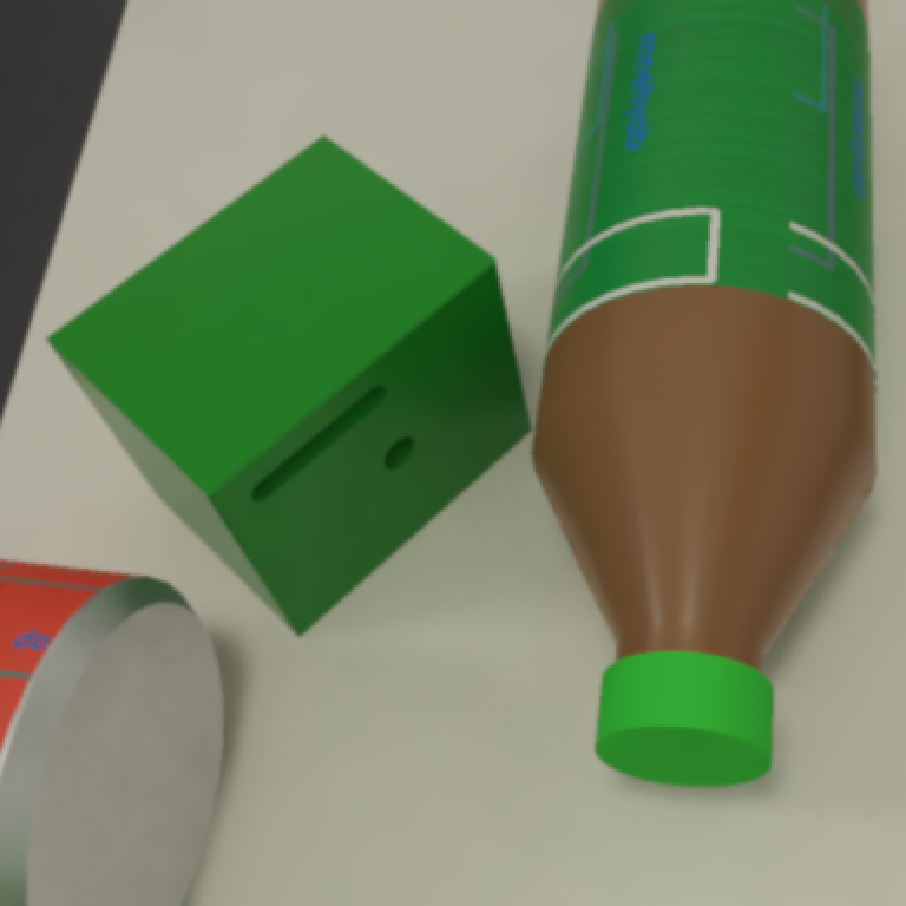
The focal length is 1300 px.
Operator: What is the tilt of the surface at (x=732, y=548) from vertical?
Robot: ~55 deg.
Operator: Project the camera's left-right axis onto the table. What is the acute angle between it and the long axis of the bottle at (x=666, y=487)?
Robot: ~81 deg.
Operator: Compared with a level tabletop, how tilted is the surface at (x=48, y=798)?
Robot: ~89 deg.
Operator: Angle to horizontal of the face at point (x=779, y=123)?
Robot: ~22 deg.
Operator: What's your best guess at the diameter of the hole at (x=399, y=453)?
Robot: ~0.3 inches.
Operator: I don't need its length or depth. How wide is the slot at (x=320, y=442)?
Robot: ~0.2 inches.
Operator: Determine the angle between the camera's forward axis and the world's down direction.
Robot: ~34 deg.
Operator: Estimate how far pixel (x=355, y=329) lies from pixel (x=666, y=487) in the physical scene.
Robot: ~2.6 inches.
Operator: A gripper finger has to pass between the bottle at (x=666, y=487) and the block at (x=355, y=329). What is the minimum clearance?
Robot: ~0.3 inches.
